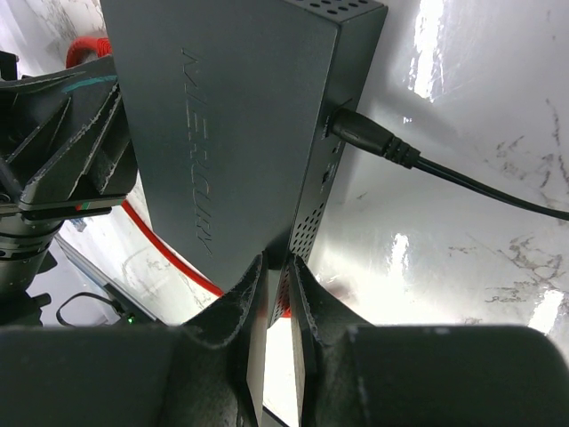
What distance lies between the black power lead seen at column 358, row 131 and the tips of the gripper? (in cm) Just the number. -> 7.0
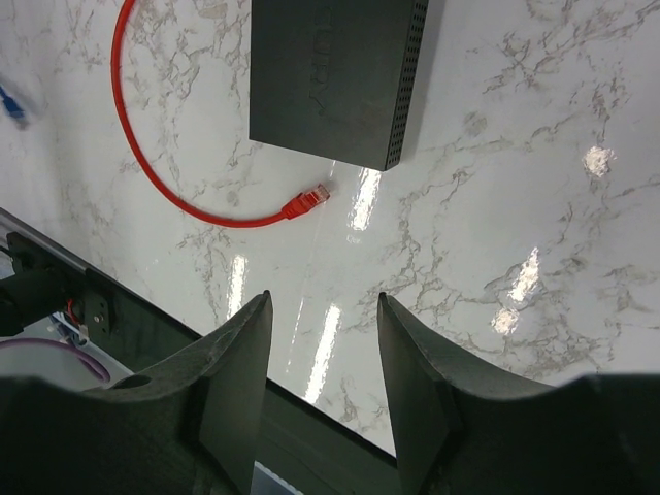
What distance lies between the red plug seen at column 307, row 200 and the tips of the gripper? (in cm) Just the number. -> 14.5
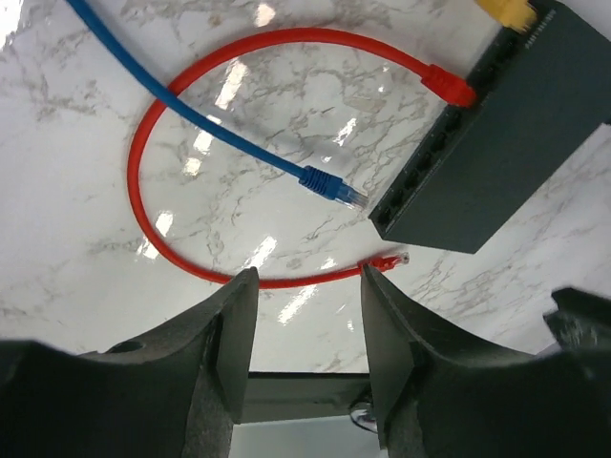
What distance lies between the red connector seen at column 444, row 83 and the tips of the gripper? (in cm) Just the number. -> 12.8
